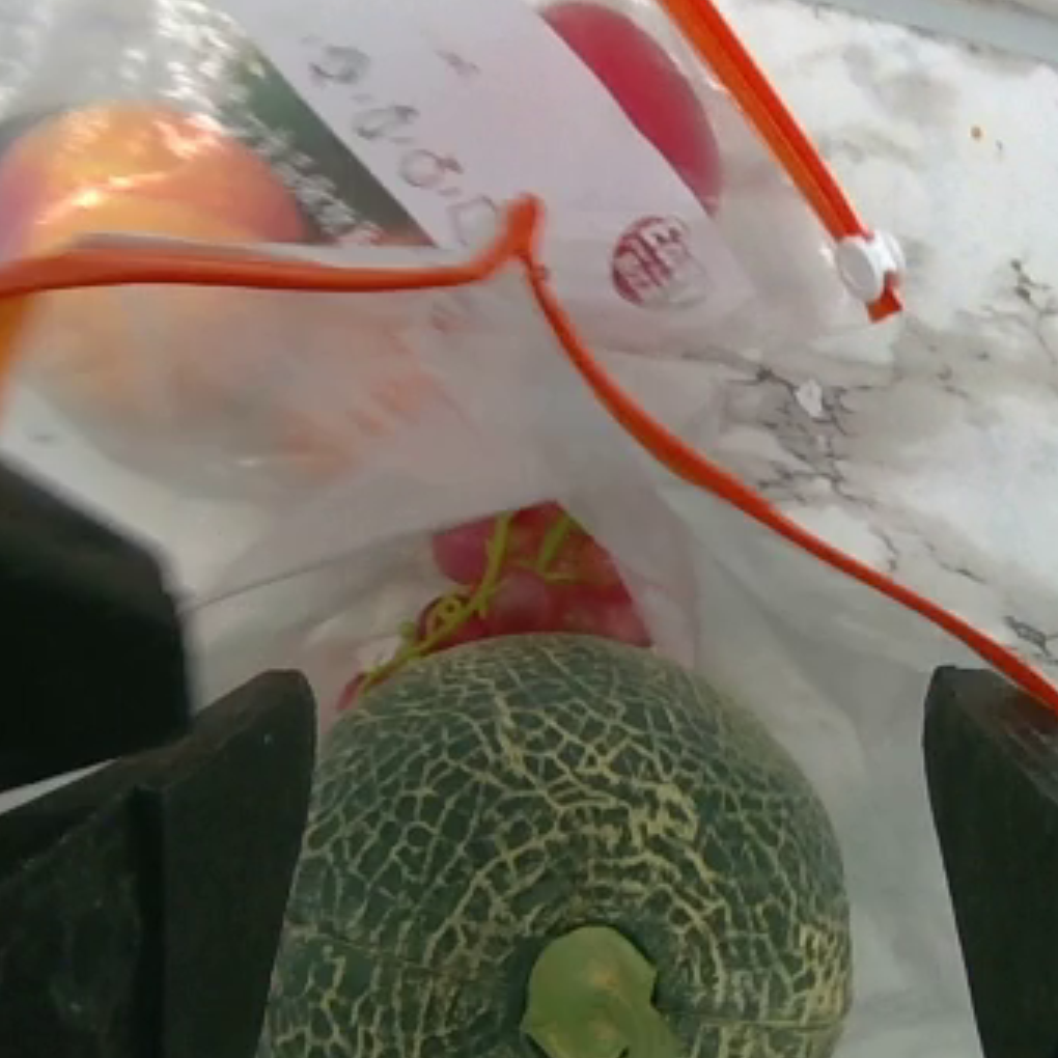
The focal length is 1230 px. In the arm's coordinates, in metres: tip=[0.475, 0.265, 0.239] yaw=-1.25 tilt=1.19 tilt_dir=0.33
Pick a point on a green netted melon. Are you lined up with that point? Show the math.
Green netted melon: at (505, 847)
Spot straight below the gripper: (661, 829)
Error right in the picture ~ -0.019 m
Error up in the picture ~ -0.017 m
Picture right, in the arm's axes = (cos(yaw), sin(yaw)) = (cos(-1.25), sin(-1.25)) = (0.315, -0.949)
Picture up, in the arm's axes = (-sin(yaw), cos(yaw)) = (0.949, 0.315)
Move = error right * picture right + error up * picture up = -0.019 * (0.315, -0.949) + (-0.017) * (0.949, 0.315) = (-0.022, 0.013) m
Target = tip + move = (0.475, 0.265) + (-0.022, 0.013) = (0.453, 0.278) m
Distance to move = sqrt((-0.022)**2 + 0.013**2) = 0.026 m
Lined up (within 0.02 m)? 0.026 >= 0.02, so no
